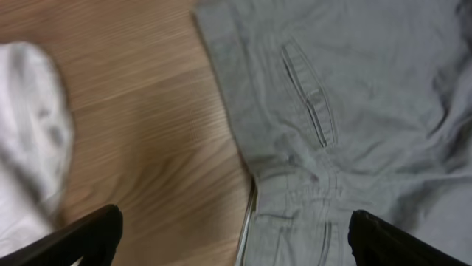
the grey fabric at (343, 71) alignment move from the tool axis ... 134 millimeters right; 11 millimeters up
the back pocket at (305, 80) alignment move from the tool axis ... 86 millimeters right; 0 millimeters up
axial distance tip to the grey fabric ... 233 millimeters
